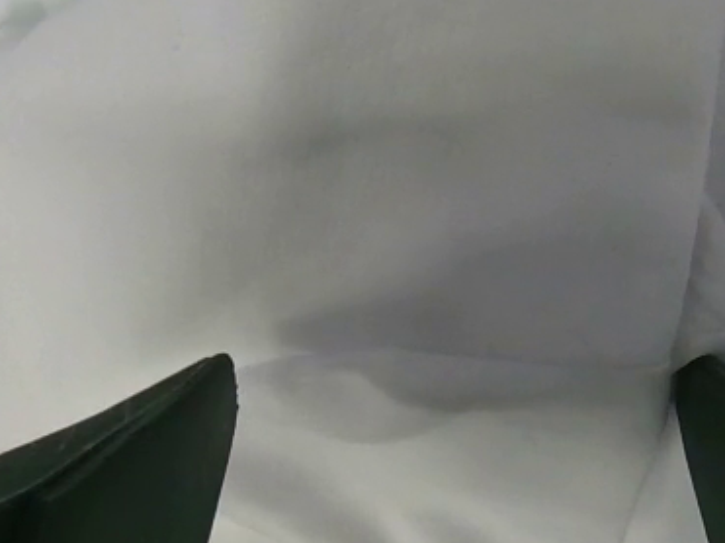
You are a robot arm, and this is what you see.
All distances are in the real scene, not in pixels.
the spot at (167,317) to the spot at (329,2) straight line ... 3.5 in
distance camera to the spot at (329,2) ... 5.4 in
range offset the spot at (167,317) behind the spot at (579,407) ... 1.5 in
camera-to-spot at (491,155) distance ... 5.5 in
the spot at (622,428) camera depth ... 5.9 in
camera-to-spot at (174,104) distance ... 6.3 in
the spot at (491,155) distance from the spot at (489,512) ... 3.2 in
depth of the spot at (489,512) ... 6.7 in
